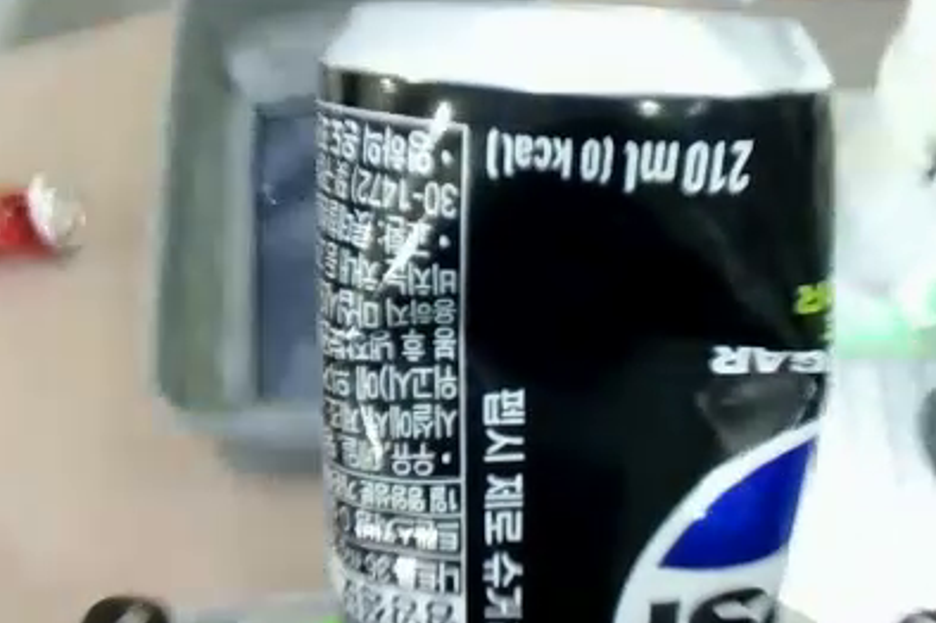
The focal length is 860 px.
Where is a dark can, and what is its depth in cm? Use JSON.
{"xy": [573, 200], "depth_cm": 7.5}
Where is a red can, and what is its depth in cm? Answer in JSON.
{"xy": [34, 219], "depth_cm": 53.3}
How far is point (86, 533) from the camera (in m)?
0.50
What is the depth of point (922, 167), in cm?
48.7
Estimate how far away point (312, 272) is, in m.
0.53
